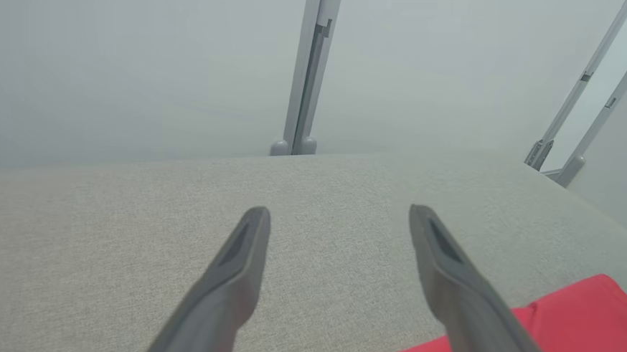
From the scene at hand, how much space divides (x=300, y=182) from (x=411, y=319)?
0.207 m

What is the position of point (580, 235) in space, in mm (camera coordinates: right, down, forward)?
(369, 82, 448)

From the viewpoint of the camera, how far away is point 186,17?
58.2 centimetres

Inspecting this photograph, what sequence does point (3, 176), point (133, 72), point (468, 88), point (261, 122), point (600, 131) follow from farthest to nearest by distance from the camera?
point (600, 131), point (468, 88), point (261, 122), point (133, 72), point (3, 176)

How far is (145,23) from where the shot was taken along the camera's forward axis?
1.846 ft

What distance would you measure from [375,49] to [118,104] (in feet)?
1.639

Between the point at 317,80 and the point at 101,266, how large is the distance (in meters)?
0.568

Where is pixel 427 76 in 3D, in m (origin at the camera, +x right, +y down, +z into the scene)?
(0.276, -0.241, 0.844)

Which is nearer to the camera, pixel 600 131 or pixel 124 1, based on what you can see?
pixel 124 1

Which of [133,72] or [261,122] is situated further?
[261,122]

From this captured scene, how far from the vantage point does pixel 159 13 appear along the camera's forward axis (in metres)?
0.563

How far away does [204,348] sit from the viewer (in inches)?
2.65

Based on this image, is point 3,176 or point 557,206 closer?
point 3,176

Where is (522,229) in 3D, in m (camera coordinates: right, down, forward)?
(0.268, 0.069, 0.426)

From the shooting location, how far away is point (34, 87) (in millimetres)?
546

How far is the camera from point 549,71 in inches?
39.05

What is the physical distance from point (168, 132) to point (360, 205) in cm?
43.2

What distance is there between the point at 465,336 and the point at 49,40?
0.648m

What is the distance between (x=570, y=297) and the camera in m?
0.327

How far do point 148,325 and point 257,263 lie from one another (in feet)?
0.636

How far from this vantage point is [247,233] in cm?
9.4

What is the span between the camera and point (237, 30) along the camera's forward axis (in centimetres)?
62.4

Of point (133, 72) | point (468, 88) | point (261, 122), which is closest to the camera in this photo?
point (133, 72)
